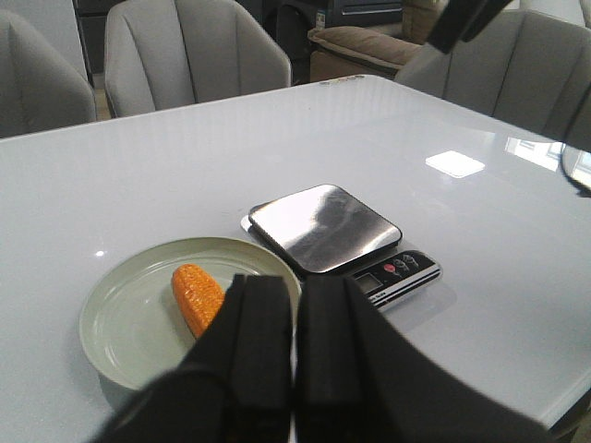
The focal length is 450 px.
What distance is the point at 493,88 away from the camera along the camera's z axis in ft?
3.611

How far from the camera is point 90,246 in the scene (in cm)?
52.6

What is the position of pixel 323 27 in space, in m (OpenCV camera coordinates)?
(0.123, -0.781, 2.044)

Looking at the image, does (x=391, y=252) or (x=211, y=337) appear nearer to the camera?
(x=211, y=337)

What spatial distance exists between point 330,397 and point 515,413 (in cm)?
2.7

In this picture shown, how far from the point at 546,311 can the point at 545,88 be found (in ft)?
2.487

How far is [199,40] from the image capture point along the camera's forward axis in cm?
119.8

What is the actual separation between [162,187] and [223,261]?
207mm

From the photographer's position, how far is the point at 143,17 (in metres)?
1.118

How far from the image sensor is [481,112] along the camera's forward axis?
1.126 metres

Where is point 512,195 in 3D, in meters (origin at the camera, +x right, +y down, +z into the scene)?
(0.316, -0.008, 0.665)

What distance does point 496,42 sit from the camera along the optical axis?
1.065 meters

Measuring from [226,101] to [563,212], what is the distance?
654 mm

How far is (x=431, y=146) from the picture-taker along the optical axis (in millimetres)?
802

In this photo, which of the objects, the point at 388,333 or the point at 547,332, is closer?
the point at 388,333

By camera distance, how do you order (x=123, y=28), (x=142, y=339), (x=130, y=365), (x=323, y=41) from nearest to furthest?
1. (x=130, y=365)
2. (x=142, y=339)
3. (x=123, y=28)
4. (x=323, y=41)

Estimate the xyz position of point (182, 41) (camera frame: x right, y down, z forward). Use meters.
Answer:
(-0.298, -0.415, 1.189)

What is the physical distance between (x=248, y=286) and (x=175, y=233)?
46.9 cm

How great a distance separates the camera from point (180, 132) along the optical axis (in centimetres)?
81.4

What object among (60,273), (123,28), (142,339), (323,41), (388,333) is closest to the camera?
(388,333)

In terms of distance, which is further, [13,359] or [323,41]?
[323,41]

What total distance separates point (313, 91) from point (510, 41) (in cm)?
47.2

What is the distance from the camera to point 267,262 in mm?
476
